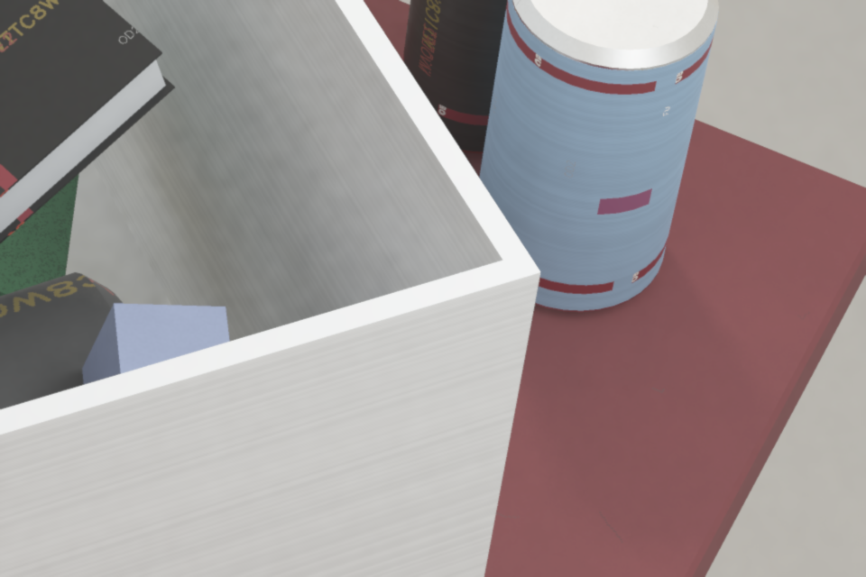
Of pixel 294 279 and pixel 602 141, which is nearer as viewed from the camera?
pixel 294 279

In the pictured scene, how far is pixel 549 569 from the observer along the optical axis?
3.241 feet

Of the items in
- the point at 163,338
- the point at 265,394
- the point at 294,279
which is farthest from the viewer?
the point at 294,279

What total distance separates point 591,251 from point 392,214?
0.209 metres

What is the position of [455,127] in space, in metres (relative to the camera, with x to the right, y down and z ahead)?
(0.008, -0.056, 1.092)

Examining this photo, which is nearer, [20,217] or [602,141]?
[20,217]

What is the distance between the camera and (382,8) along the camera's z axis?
1150mm

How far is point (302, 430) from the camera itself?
0.775 metres

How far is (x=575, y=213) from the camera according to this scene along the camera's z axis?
102.0 centimetres

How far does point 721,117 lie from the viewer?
6.611 ft

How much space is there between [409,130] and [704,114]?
1.225 m

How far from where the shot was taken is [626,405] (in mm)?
1036

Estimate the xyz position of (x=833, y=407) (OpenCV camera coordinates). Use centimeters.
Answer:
(23.6, 7.0, 186.1)

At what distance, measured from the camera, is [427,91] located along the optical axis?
1088 millimetres

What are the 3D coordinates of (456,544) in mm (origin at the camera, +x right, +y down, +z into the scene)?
(6, 69, 846)

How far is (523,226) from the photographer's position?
1033 mm

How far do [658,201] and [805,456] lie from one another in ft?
2.716

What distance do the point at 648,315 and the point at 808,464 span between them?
78.7cm

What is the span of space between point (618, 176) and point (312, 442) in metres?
0.254

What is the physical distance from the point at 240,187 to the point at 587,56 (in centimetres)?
11.6

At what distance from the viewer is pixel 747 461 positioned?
3.363 feet

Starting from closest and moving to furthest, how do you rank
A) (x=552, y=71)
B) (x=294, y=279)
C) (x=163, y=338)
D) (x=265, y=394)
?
(x=265, y=394) < (x=163, y=338) < (x=294, y=279) < (x=552, y=71)

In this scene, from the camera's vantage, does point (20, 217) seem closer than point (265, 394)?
No
